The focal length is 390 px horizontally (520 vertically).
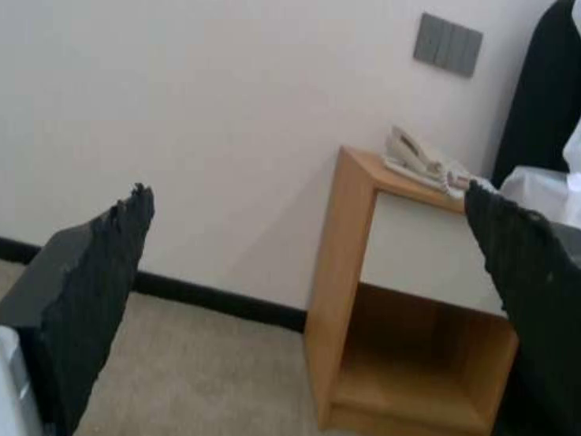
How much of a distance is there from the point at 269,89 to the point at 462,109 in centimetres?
53.0

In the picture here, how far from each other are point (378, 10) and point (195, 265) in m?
0.71

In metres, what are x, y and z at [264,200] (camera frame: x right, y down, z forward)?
(-0.071, -0.037, 1.059)

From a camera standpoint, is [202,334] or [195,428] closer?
[195,428]

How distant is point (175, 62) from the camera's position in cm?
95.8

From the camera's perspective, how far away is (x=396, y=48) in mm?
1001

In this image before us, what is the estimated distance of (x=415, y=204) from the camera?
29.87 inches

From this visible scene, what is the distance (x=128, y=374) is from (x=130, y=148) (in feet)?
1.41

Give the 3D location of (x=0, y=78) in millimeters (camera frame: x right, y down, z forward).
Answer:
(-728, -263, 934)

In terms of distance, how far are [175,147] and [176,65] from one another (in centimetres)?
15.6

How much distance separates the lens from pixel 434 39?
3.299 ft

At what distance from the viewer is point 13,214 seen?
3.322 feet

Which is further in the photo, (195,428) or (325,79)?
(325,79)

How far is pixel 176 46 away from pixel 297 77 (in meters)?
0.31

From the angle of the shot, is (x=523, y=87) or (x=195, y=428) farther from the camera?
(x=523, y=87)

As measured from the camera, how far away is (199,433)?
76.9cm

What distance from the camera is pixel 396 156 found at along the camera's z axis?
979 mm

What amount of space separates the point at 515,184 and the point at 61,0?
1167mm

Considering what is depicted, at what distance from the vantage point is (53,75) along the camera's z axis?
941mm

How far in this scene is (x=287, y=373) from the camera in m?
0.99

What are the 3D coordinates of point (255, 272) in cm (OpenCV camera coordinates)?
(-9.9, 11.5, 110.1)
